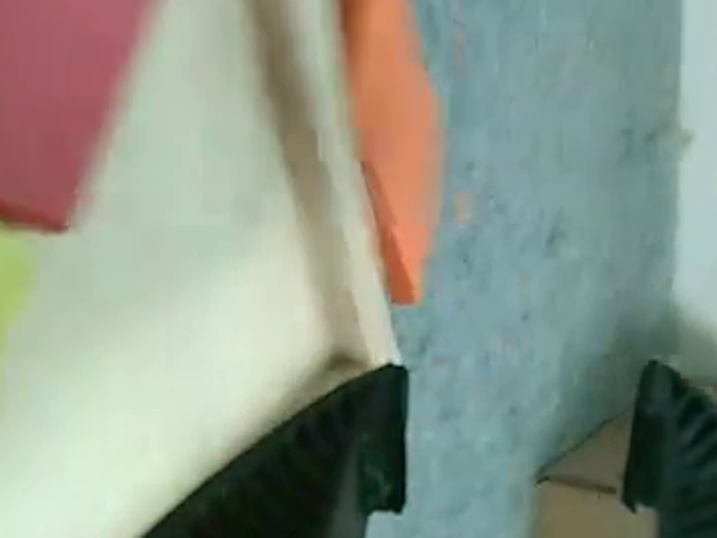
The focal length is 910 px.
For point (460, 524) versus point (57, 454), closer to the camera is point (57, 454).
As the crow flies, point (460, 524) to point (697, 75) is 23 cm.
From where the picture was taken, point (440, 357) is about 21 cm away.
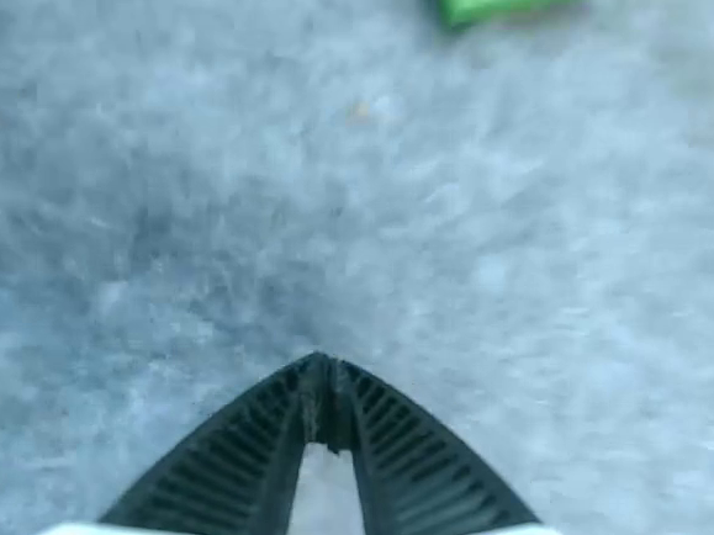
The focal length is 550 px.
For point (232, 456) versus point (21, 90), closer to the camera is point (232, 456).
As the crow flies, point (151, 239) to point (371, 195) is 5 cm.
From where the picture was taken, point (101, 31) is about 11 cm away.
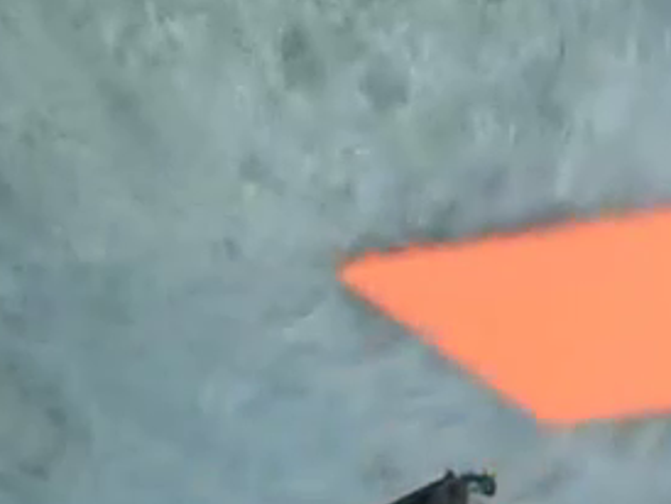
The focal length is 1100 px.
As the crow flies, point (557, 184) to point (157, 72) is 6 cm.
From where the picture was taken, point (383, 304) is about 15 cm away.
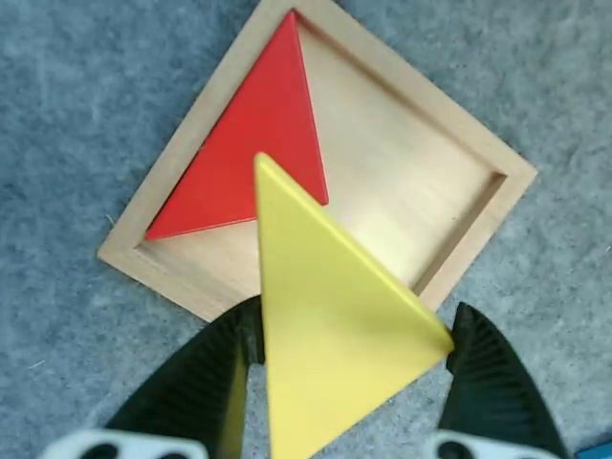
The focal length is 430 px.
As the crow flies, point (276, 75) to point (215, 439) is 12 cm.
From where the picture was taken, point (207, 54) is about 15 cm away.
